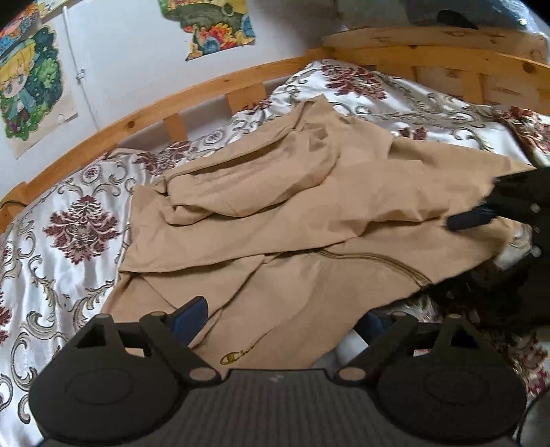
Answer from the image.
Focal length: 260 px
* **camera-to-embroidered logo at column 236, row 356 distance:** 19.1 cm
* **distance camera to the zipper at column 404, row 269:** 17.9 cm
* **camera range to pixel column 219, row 228:** 34.1 cm
* **pixel column 360, row 372 depth (from camera):** 5.9 cm
* **line length the embroidered logo at column 236, row 356 to the zipper at column 404, row 269:** 14.9 cm
* **further back: pixel column 76, row 165 or pixel column 387, row 130:** pixel column 76, row 165
* **depth of pixel column 328, row 237:** 27.1 cm
* **camera-to-pixel column 492, row 238 distance:** 18.2 cm
